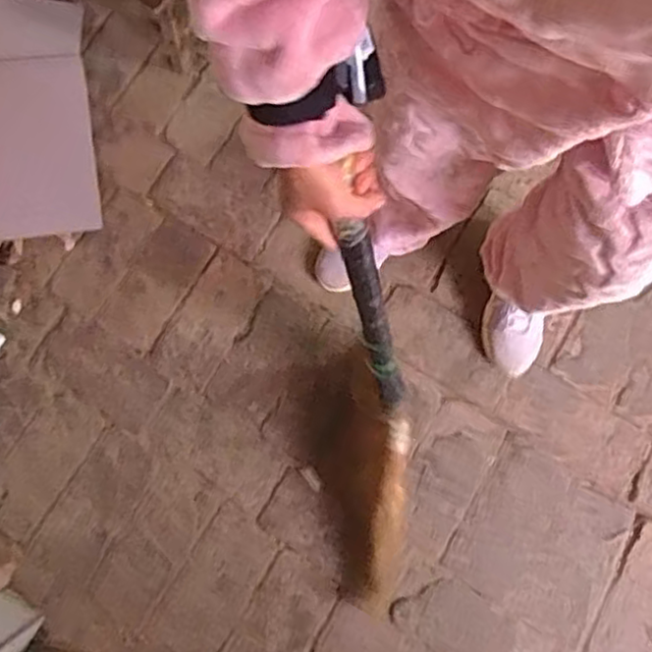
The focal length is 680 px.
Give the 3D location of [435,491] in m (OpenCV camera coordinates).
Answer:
(0.170, 0.257, 1.170)

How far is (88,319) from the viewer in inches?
46.76

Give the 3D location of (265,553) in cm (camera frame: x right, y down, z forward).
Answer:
(-10.3, 35.6, 114.9)

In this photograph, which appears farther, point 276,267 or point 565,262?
point 276,267

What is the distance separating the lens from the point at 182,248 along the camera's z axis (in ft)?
3.975

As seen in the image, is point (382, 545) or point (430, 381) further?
point (430, 381)

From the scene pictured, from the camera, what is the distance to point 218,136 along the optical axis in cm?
124.1

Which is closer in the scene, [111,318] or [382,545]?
[382,545]

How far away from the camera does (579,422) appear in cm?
118.8

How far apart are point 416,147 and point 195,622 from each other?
817 millimetres

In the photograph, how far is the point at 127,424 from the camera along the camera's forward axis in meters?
1.169

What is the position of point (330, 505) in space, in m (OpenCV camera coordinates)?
(0.001, 0.275, 1.132)

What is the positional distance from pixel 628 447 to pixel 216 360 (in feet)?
2.246

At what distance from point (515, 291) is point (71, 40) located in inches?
37.91

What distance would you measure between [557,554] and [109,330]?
0.817 meters

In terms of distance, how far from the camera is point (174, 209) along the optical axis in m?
1.221

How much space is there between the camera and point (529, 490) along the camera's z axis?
1178 millimetres

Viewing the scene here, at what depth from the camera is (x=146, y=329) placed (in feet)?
3.904

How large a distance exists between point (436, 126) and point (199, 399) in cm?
69.5

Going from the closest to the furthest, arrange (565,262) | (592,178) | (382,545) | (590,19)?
1. (590,19)
2. (592,178)
3. (565,262)
4. (382,545)

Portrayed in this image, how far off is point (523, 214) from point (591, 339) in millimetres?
435

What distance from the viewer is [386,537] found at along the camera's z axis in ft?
3.422

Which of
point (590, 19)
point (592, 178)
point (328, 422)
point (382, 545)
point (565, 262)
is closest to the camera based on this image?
point (590, 19)
